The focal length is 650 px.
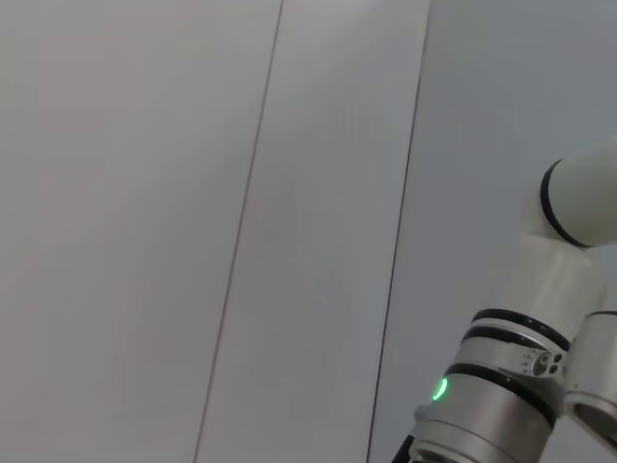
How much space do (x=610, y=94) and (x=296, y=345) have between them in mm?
577

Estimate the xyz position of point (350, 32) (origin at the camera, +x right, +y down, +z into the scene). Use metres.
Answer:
(0.056, -0.266, 0.879)

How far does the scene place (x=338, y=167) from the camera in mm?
860

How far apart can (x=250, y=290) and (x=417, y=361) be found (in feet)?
1.165

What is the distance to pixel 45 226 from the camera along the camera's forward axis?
1.587ft

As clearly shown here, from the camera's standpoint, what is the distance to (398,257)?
3.307ft

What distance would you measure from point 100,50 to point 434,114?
641mm

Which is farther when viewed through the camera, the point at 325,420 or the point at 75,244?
the point at 325,420

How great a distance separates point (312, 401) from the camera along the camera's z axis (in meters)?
0.812

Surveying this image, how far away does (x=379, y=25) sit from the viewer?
95.1 cm

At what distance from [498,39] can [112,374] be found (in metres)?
0.798

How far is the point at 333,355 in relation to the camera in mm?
854

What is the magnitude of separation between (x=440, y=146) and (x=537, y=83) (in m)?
0.167

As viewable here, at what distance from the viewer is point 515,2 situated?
104.7cm

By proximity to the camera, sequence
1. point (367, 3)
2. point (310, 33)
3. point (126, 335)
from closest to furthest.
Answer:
point (126, 335), point (310, 33), point (367, 3)

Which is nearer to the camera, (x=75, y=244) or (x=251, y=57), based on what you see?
(x=75, y=244)

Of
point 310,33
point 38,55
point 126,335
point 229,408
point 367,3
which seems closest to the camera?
point 38,55

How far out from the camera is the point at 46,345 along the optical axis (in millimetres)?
485

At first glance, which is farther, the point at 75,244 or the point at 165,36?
the point at 165,36

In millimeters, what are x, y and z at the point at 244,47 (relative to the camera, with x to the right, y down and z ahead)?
(-66, -192, 685)

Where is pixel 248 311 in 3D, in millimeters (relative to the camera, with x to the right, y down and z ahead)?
(-64, 85, 697)

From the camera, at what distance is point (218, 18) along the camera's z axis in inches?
25.53

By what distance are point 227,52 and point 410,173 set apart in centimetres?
45.7
